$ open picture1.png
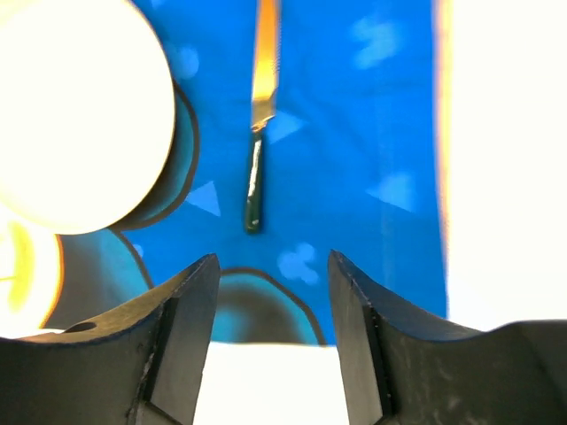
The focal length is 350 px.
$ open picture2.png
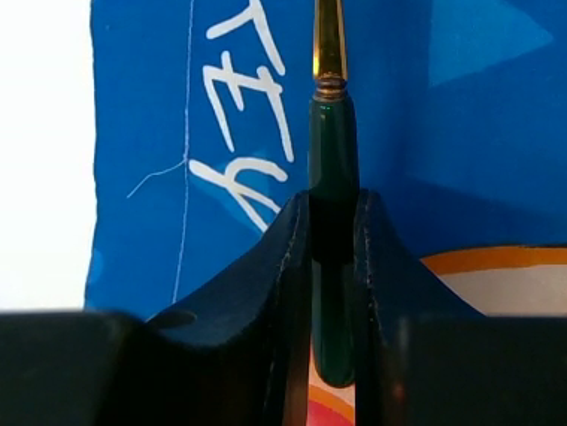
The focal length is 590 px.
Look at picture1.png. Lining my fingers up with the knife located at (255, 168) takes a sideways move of seventeen millimetres to the left.
